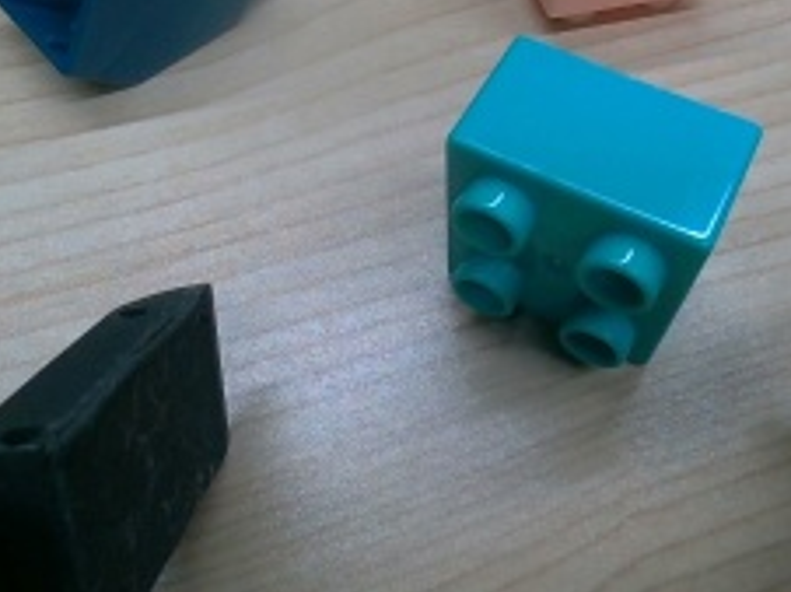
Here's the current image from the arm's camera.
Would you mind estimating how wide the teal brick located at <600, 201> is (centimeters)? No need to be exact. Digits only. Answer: 3
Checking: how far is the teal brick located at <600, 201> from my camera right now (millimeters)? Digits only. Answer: 83
